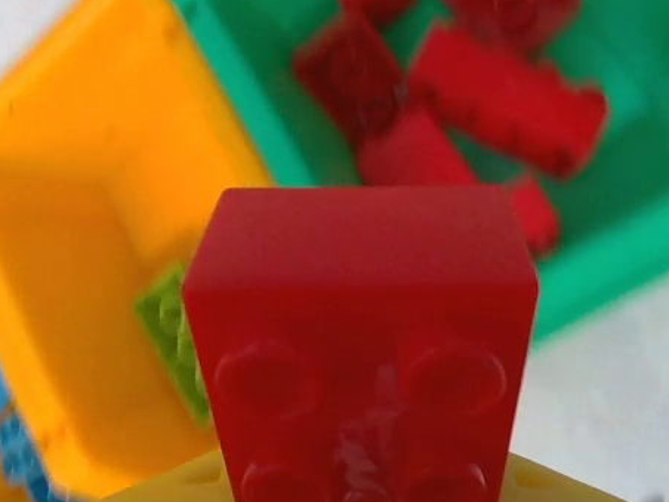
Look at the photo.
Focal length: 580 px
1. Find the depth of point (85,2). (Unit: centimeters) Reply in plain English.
Point (85,2) lies at roughly 20.3 cm from the camera.
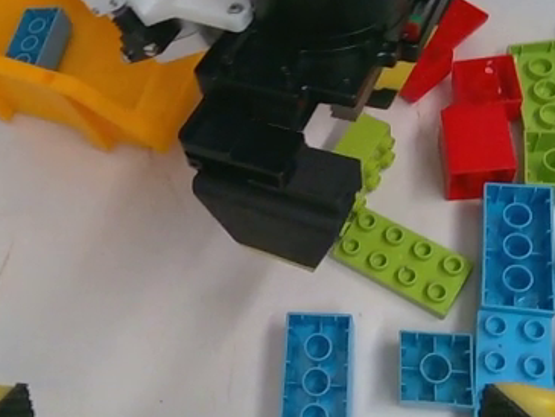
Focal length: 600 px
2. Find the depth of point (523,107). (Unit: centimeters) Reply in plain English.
Point (523,107) lies at roughly 32.6 cm from the camera.
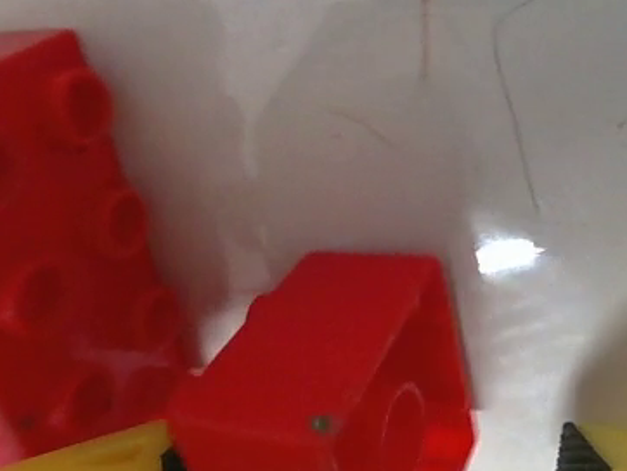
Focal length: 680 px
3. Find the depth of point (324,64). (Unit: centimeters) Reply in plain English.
Point (324,64) lies at roughly 7.6 cm from the camera.
